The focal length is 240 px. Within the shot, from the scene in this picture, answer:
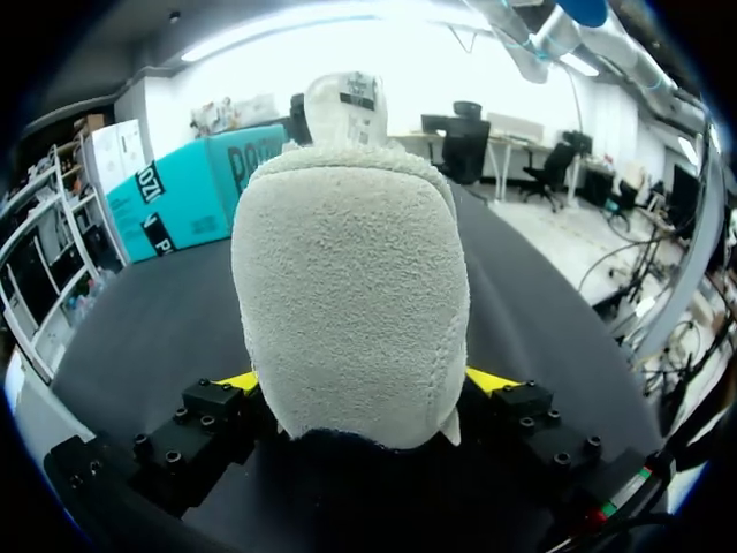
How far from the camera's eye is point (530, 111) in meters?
2.268

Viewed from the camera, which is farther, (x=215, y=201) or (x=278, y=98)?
(x=278, y=98)

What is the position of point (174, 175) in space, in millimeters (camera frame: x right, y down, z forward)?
(-281, -154, 237)

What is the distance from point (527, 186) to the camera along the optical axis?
2734mm

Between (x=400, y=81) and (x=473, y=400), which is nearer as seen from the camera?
(x=473, y=400)

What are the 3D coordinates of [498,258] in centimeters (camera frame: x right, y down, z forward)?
(12.8, -2.5, 21.9)

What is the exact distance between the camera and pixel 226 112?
2.162 metres

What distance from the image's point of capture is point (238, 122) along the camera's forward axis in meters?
2.076

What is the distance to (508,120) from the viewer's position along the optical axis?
2.412m

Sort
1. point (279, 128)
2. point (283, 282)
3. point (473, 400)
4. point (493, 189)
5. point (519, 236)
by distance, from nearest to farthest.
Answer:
1. point (283, 282)
2. point (473, 400)
3. point (519, 236)
4. point (279, 128)
5. point (493, 189)

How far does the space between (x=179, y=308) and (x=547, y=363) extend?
0.326 metres

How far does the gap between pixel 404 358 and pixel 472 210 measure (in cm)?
32.8

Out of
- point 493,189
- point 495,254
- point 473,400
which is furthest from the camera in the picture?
point 493,189

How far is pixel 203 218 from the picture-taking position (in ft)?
0.946

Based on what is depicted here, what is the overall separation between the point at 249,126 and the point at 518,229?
3045mm

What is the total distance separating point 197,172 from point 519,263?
1.343 ft

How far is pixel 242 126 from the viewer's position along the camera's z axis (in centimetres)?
208.9

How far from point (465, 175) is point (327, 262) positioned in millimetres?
2377

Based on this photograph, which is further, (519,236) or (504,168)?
(504,168)

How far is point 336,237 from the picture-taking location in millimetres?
53

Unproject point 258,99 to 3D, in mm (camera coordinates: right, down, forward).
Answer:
(-1256, -2063, 1930)

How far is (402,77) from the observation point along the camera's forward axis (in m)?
2.120

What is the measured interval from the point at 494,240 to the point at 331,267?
9.88 inches
